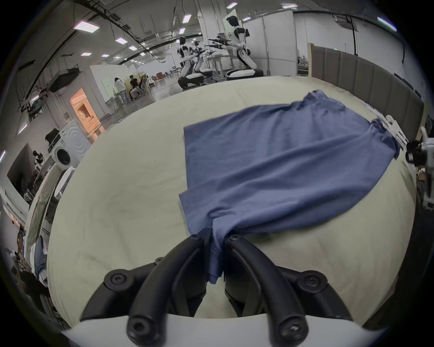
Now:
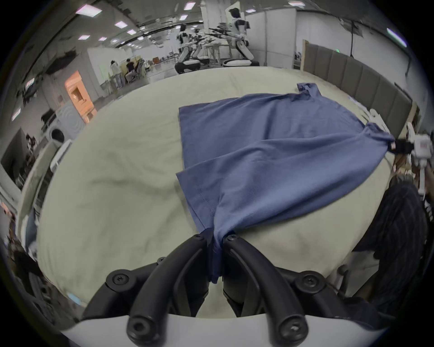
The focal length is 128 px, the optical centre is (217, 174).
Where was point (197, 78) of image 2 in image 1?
[201, 95]
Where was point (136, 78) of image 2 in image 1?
[141, 95]
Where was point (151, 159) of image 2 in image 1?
[146, 254]
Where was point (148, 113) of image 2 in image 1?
[140, 157]
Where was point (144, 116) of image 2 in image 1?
[136, 162]
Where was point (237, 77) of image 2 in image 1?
[246, 94]
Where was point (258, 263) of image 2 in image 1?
on the gripper
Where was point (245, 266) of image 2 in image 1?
on the gripper
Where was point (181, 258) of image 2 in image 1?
on the gripper
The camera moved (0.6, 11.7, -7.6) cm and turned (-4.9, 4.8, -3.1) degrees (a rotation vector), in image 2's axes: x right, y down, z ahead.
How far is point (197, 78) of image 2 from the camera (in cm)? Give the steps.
In image 1: (201, 95)
Lens distortion: too large to triangulate
Depth: about 56.4 cm
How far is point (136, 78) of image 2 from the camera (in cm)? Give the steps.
In image 1: (141, 95)
Lens distortion: too large to triangulate
Depth: about 442.7 cm
